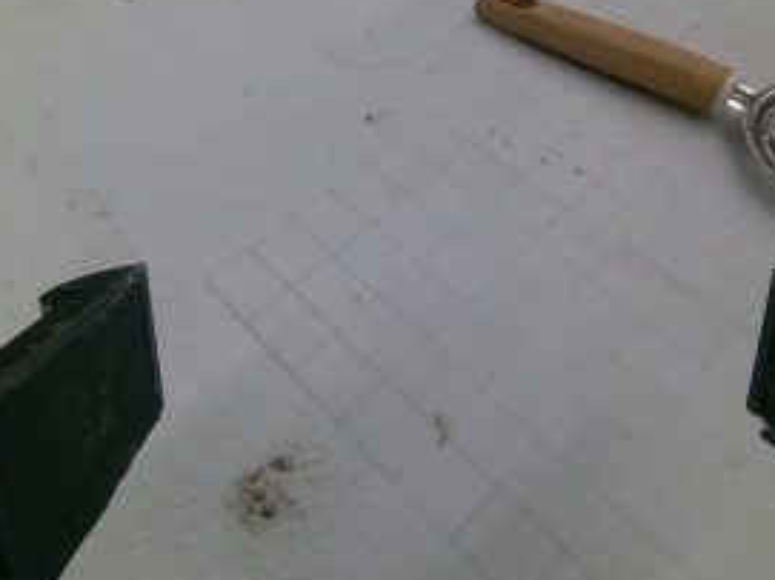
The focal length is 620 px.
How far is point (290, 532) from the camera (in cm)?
17.4
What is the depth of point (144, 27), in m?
0.303
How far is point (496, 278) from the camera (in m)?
0.221
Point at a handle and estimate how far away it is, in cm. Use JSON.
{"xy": [604, 47], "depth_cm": 27.0}
